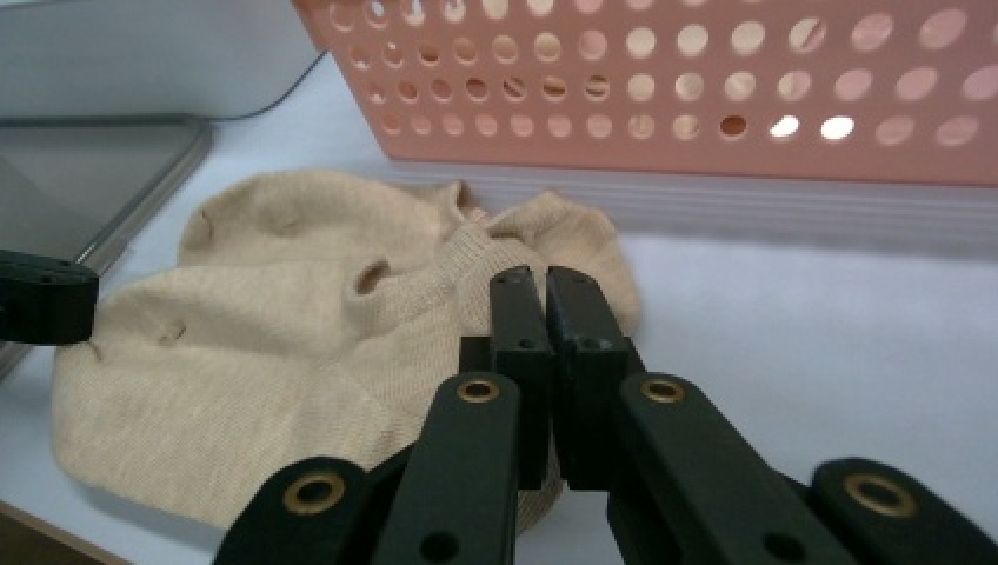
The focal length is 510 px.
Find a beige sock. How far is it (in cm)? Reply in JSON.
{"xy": [264, 359], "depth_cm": 17.0}
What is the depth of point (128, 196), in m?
0.264
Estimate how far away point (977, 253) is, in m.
0.148
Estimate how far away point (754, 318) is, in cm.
15.1
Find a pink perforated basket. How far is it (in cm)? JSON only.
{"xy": [820, 88], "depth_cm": 15.1}
